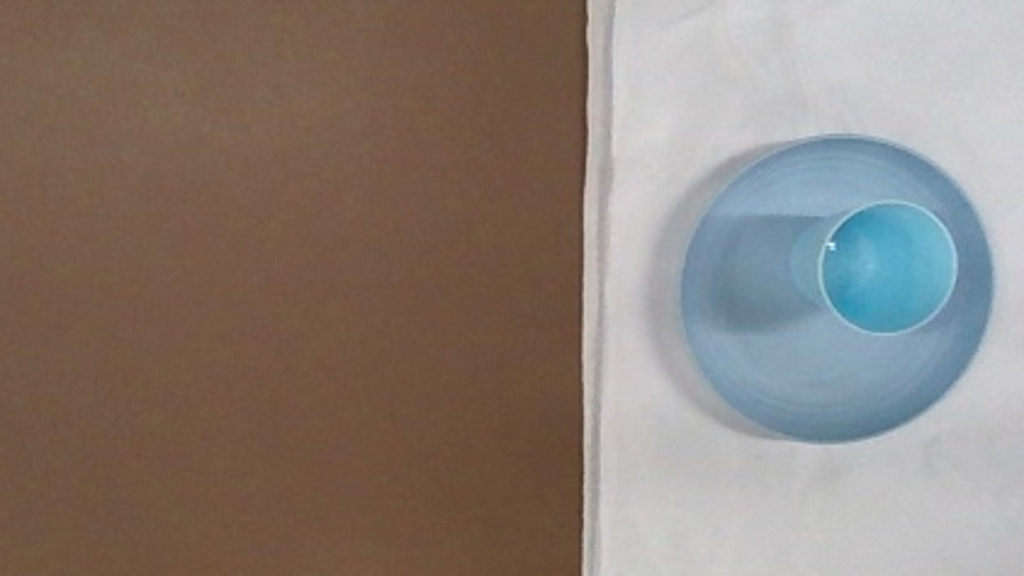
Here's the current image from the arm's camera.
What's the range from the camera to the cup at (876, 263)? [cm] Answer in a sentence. Measured from the camera, the cup at (876, 263) is 59.1 centimeters away.
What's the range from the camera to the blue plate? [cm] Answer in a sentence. Measured from the camera, the blue plate is 61.6 centimeters away.
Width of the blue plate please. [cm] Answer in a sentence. The physical width of the blue plate comes out to 19.5 centimeters.
